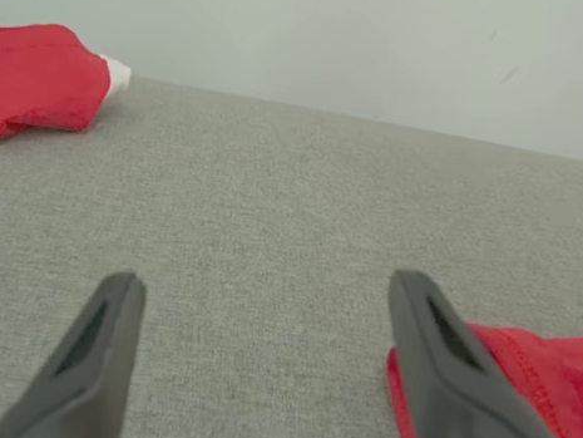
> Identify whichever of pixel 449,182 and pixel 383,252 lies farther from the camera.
Pixel 449,182.
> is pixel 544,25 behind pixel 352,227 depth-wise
Yes.
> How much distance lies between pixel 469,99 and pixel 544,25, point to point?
10 centimeters.
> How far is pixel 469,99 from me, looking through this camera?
67 centimeters.
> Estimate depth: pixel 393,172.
35 centimeters.
